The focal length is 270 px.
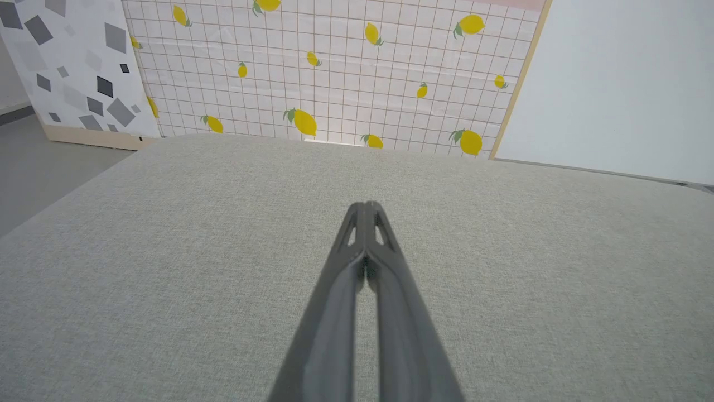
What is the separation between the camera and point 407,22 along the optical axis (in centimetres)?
76.9

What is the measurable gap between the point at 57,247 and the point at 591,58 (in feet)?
4.625

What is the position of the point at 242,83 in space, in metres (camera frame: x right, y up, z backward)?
(-0.380, 0.359, -0.897)

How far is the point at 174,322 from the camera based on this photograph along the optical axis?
7.50 inches

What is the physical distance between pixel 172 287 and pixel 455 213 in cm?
28.3

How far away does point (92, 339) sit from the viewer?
0.175 m

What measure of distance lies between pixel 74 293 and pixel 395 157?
15.60 inches

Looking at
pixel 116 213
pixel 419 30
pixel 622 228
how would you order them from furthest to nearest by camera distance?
pixel 419 30 → pixel 622 228 → pixel 116 213

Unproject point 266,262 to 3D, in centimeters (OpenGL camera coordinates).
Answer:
(-7.9, -6.3, -23.8)

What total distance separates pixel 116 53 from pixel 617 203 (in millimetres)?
1356

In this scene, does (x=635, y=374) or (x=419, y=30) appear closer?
(x=635, y=374)

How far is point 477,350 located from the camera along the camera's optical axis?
0.189 metres

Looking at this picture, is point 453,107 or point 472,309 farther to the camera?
point 453,107

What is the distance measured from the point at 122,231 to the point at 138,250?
3.9 cm

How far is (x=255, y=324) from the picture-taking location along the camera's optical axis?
0.637 feet

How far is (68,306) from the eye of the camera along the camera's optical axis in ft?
0.629

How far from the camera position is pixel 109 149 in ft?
3.556

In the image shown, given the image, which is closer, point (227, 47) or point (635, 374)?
point (635, 374)

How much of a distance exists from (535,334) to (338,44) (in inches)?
33.27

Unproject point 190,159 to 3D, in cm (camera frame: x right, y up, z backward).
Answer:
(-23.7, 4.5, -38.3)

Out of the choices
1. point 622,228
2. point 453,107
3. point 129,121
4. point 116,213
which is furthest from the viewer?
point 129,121

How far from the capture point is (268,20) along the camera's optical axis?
2.592 ft

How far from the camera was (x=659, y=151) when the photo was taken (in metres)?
1.078
